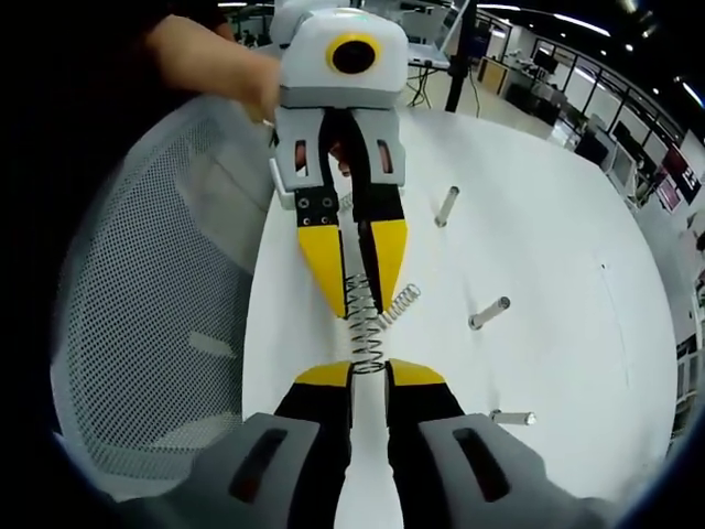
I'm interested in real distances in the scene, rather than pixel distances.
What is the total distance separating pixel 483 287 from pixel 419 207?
0.428 ft

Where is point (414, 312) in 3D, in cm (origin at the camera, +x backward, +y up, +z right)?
(-21.9, -5.1, 5.0)

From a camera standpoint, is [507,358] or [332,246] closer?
[332,246]

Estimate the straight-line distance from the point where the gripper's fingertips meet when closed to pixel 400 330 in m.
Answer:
0.089

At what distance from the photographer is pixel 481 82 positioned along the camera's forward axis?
3396mm

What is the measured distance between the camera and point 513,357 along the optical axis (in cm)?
19.3

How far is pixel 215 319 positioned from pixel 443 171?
1.237ft

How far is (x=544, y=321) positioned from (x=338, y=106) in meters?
0.307

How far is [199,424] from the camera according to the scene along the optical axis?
13.6 centimetres

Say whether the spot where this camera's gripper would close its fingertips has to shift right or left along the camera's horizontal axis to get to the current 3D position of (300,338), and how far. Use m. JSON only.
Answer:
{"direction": "left", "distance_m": 0.061}

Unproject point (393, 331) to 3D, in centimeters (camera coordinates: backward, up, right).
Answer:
(-20.8, -6.6, 2.9)

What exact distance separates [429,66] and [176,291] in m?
0.550

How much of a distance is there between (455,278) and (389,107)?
0.607ft

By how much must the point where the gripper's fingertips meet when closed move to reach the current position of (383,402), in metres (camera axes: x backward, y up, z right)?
(-0.047, -0.061, 0.014)

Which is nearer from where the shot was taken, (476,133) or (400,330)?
(400,330)

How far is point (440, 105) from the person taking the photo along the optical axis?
2.436 metres

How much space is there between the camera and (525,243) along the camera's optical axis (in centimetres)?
27.8

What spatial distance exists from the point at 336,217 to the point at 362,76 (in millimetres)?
83

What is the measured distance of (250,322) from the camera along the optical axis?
0.203 metres

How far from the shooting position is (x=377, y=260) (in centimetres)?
12.1

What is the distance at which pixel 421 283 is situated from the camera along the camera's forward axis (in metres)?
0.237

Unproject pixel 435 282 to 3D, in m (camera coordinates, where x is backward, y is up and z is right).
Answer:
(-0.238, -0.024, 0.077)

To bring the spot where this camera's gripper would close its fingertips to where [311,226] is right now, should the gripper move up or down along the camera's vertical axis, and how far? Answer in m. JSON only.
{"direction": "up", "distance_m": 0.078}

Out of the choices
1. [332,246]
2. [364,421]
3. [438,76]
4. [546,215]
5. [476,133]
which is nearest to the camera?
[332,246]

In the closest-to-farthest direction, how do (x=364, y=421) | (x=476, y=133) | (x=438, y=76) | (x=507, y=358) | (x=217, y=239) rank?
(x=364, y=421), (x=507, y=358), (x=217, y=239), (x=476, y=133), (x=438, y=76)

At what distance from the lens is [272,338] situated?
0.197 m

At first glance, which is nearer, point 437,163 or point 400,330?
point 400,330
